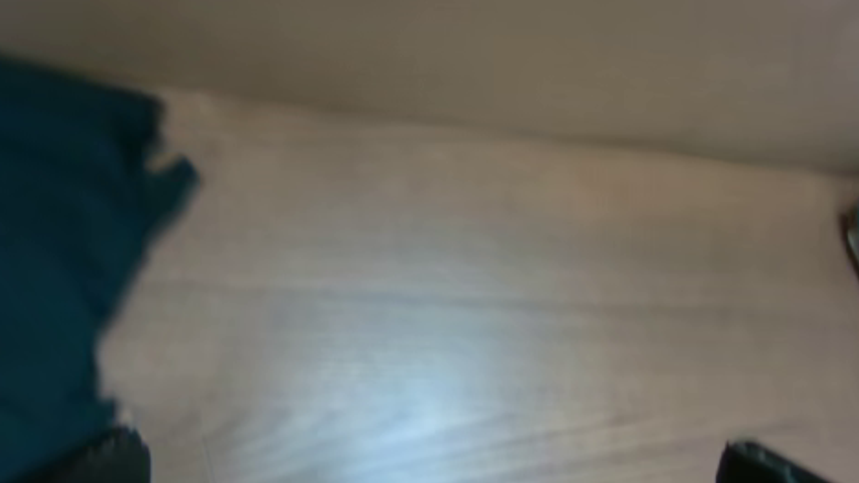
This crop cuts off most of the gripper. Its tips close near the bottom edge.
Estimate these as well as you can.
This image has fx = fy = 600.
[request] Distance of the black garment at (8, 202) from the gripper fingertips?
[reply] about 410 millimeters
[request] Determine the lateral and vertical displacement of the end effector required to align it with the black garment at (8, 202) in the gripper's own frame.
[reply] left by 282 millimeters and down by 71 millimeters
